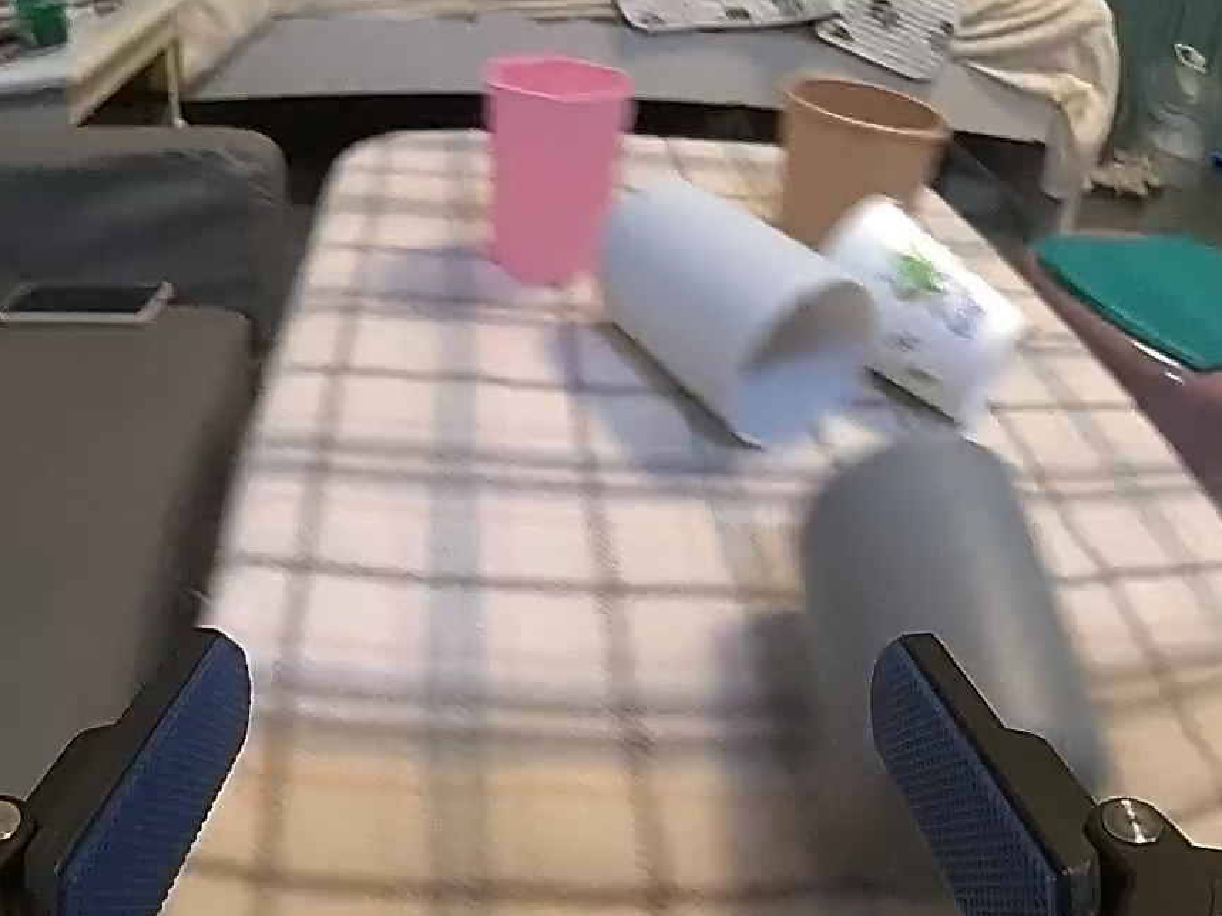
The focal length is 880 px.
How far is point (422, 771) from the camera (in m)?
0.204
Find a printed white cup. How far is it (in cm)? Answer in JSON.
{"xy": [932, 318], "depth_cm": 31.6}
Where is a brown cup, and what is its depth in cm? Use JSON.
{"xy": [855, 148], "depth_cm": 39.2}
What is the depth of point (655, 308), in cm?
32.1
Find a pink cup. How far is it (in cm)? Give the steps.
Location: (554, 163)
Endpoints: (490, 170), (617, 170)
Apparent size = 617 - 490 = 127 px
Real size ≈ 5.6 cm
Depth = focal length · real size / apparent size = 880 · 5.6 / 127 = 38.8 cm
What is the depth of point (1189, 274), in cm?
60.8
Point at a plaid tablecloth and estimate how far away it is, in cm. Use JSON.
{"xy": [531, 569], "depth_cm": 26.4}
